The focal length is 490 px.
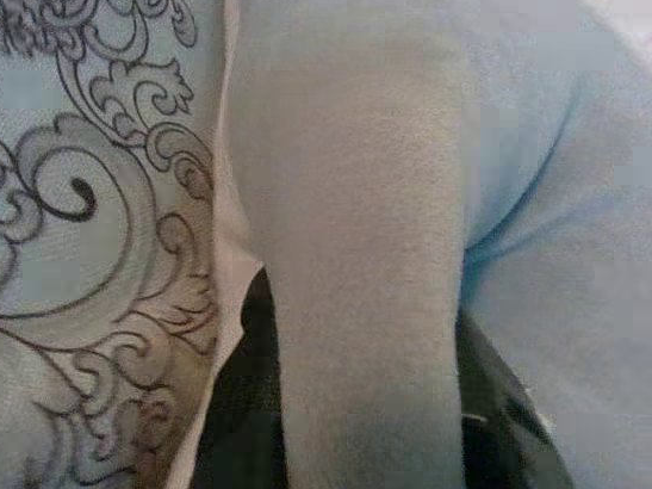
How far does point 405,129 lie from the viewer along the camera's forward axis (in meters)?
0.07

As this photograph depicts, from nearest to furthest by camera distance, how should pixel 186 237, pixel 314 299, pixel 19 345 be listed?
pixel 314 299
pixel 19 345
pixel 186 237

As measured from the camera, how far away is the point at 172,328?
0.359 ft

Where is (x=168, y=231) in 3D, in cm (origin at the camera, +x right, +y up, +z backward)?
(-3.8, 0.3, -11.7)

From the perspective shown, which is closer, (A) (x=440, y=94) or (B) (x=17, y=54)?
(A) (x=440, y=94)

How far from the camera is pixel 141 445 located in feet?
0.33

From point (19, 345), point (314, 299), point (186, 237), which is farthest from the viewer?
point (186, 237)

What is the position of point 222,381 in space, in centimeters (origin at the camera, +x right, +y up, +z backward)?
(-1.4, -1.8, -6.5)

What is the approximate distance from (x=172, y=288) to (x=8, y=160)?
0.141ft

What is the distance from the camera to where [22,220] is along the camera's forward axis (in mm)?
95

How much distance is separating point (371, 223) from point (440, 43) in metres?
0.05

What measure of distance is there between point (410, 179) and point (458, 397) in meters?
0.03

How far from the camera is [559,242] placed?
0.11m

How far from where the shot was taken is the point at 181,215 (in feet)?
0.40

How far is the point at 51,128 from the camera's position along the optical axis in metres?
0.10

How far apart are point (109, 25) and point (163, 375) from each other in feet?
0.29

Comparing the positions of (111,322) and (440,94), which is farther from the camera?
(111,322)

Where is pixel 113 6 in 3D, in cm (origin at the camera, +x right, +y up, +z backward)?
(-5.7, 6.4, -12.7)

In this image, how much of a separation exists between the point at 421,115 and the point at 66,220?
0.08m

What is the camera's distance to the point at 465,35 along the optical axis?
0.10 m

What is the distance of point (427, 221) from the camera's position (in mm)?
63

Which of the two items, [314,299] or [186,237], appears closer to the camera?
[314,299]
